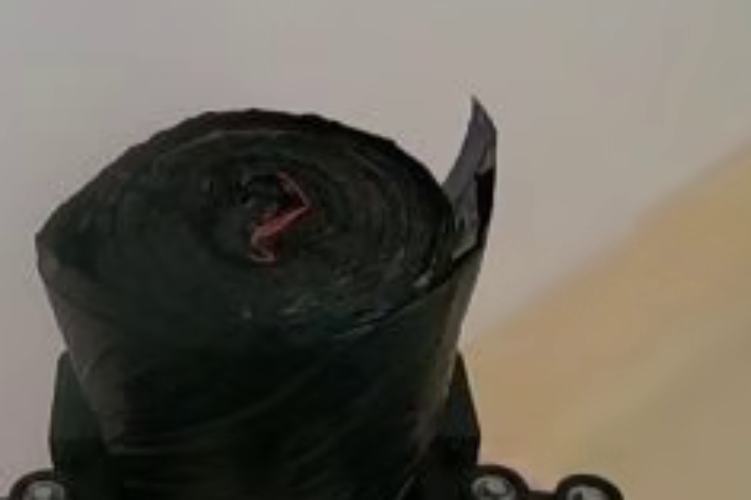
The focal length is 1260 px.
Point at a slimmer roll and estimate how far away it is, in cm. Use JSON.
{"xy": [259, 281], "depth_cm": 14.6}
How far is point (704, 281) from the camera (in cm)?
62.9
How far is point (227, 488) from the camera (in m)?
0.153
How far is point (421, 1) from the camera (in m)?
0.487
